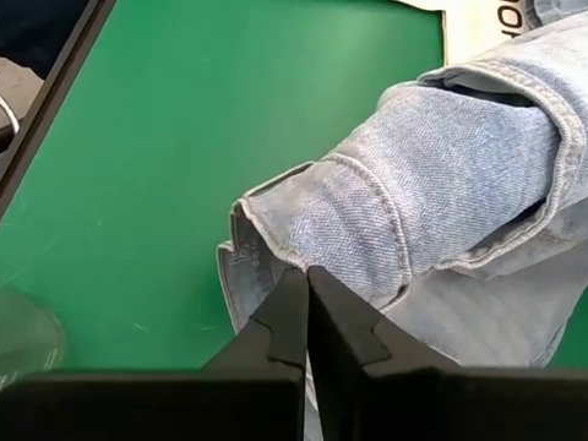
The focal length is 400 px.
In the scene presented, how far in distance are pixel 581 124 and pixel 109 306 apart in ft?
1.004

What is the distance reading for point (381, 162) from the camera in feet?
0.571

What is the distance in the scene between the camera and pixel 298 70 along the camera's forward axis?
367mm

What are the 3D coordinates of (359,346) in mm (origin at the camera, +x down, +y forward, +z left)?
(21, 66, -11)

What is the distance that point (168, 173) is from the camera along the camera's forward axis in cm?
31.9

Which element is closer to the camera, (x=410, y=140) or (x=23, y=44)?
(x=410, y=140)

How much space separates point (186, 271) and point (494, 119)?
0.756ft

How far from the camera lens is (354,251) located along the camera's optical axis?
0.525 feet

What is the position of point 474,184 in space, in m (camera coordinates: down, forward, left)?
(-0.016, 0.176, -0.078)

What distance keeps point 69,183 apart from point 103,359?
0.137 meters

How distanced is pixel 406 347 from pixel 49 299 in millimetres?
293

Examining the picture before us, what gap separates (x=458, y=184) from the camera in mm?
175

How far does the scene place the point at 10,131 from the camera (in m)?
0.942

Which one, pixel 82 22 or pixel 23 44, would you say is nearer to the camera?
pixel 82 22

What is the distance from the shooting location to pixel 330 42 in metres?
0.381

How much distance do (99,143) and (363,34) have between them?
268 mm

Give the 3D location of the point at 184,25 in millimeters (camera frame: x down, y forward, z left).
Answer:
(-176, 349, 99)

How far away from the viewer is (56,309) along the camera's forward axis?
0.912 feet

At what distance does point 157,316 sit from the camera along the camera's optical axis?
0.967 ft

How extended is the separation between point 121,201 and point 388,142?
21.9cm

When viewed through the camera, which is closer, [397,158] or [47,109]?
[397,158]

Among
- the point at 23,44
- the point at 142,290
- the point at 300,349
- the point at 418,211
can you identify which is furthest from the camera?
the point at 23,44

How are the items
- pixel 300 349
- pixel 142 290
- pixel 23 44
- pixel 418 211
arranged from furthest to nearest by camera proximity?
1. pixel 23 44
2. pixel 142 290
3. pixel 418 211
4. pixel 300 349
